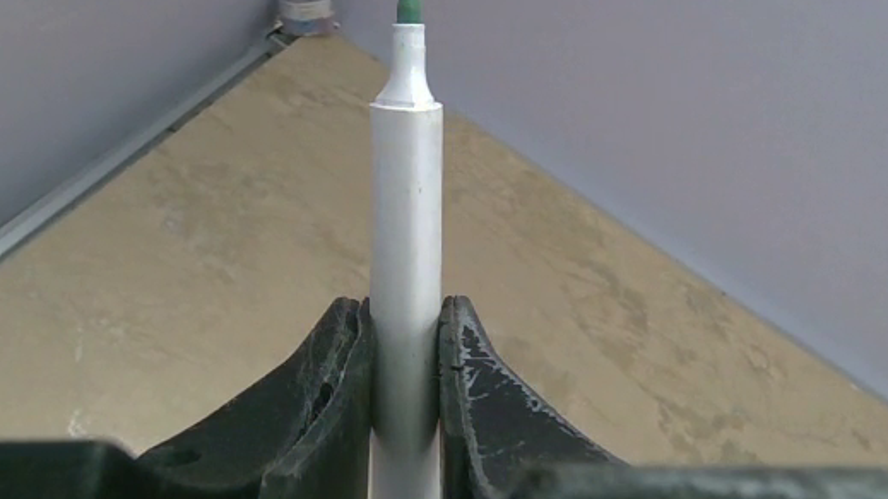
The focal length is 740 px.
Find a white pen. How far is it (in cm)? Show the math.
Location: (404, 298)
Edge pixels: (370, 284), (440, 284)
Span in pixels = 440 - 370 = 70 px
Real span ~ 1.2 cm
Distance = focal length * real span / span in pixels = 740 * 1.2 / 70 = 12.7 cm
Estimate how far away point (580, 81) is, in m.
0.74
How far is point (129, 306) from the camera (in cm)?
49.3
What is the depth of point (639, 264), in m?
0.76
